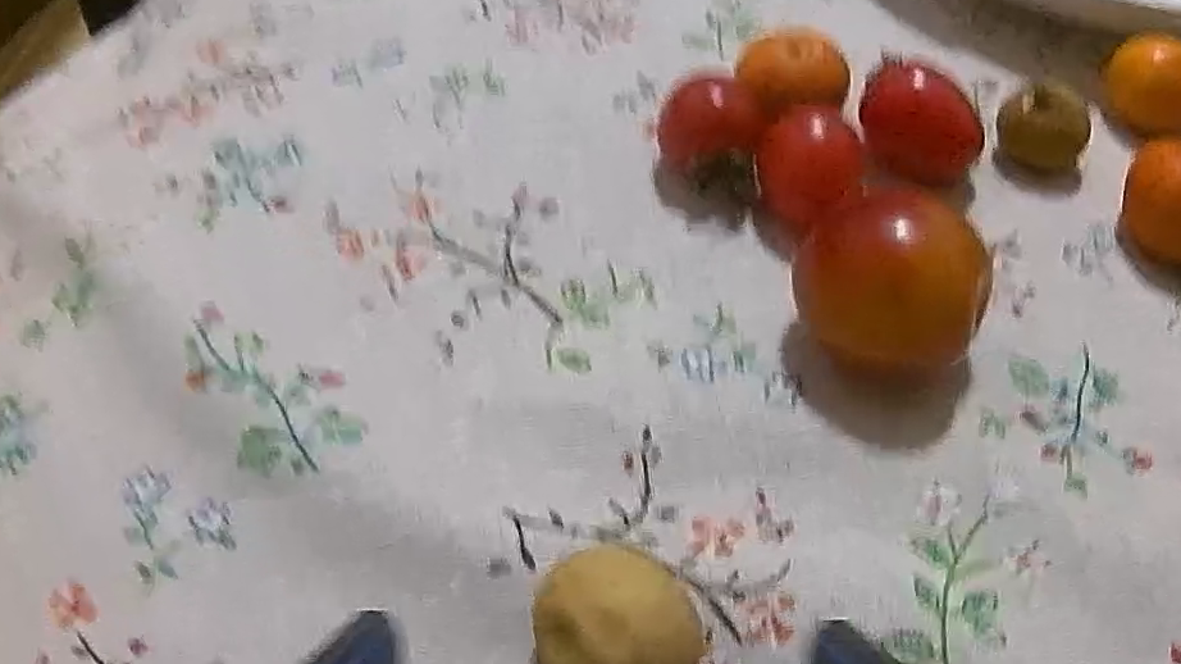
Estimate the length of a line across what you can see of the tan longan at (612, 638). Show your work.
Real size ≈ 2.8 cm
Edge pixels: (533, 638), (707, 638)
Apparent size = 707 - 533 = 174 px
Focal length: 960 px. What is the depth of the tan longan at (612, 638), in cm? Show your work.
Distance = focal length × real size / apparent size = 960 × 2.8 / 174 = 15.4 cm
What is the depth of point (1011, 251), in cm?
22.6
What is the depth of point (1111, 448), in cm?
19.1
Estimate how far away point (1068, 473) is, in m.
0.187
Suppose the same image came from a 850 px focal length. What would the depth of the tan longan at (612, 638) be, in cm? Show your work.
Distance = focal length × real size / apparent size = 850 × 2.8 / 174 = 13.7 cm
